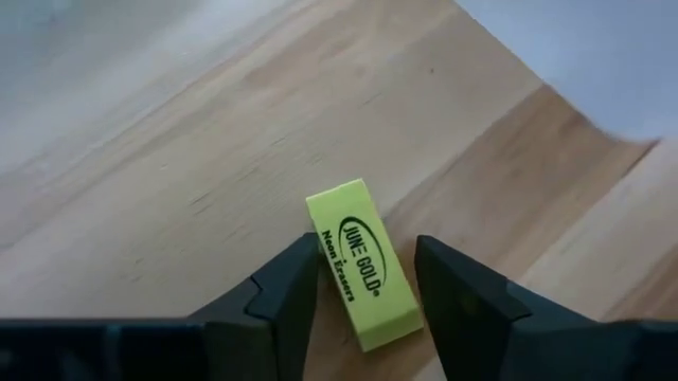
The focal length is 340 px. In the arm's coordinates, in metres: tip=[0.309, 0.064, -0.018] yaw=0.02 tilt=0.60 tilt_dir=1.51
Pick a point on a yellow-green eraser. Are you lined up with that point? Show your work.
Yellow-green eraser: pixel (360, 262)
Where the gripper would land if lowered vertically: (373, 253)
Error right in the picture ~ -0.005 m
Error up in the picture ~ -0.003 m
Picture right, in the arm's axes = (cos(yaw), sin(yaw)) = (cos(0.02), sin(0.02)) = (1.000, 0.020)
Picture up, in the arm's axes = (-sin(yaw), cos(yaw)) = (-0.020, 1.000)
Move = error right * picture right + error up * picture up = -0.005 * (1.000, 0.020) + (-0.003) * (-0.020, 1.000) = (-0.005, -0.003) m
Goal = tip + move = (0.309, 0.064) + (-0.005, -0.003) = (0.304, 0.061) m
Distance to move = sqrt((-0.005)**2 + (-0.003)**2) = 0.006 m
Lined up (within 0.02 m)? 0.006 < 0.02, so yes
